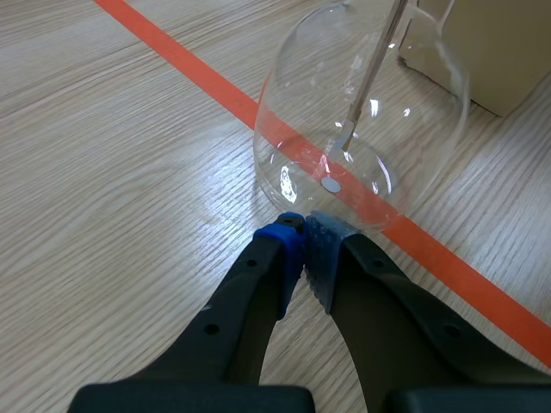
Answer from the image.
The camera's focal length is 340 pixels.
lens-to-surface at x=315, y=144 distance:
22 cm
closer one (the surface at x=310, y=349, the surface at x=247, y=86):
The surface at x=310, y=349
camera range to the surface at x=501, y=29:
22 cm
